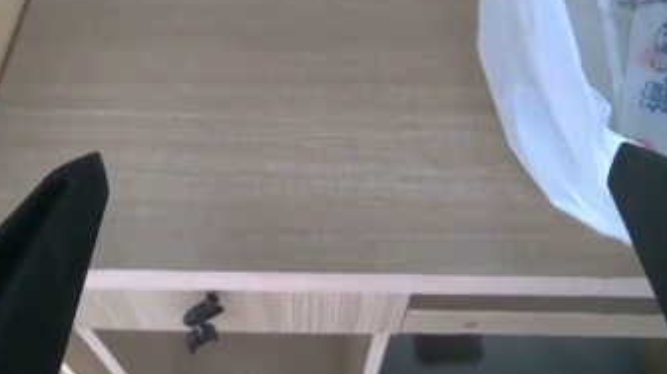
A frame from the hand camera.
What's the distance to the bag at pixel (614, 50) from the camera position? In meters, please. -> around 0.538 m
Give me the direct distance from the bag at pixel (614, 50) to the surface at (584, 211). In meters, please. -> around 0.193 m
Tell me how far into the scene the surface at (355, 281) sits, measured from the camera. In meters, please. -> around 0.419 m
Tell me the distance between the surface at (305, 199) and the surface at (124, 96). In meters, please. -> around 0.165 m
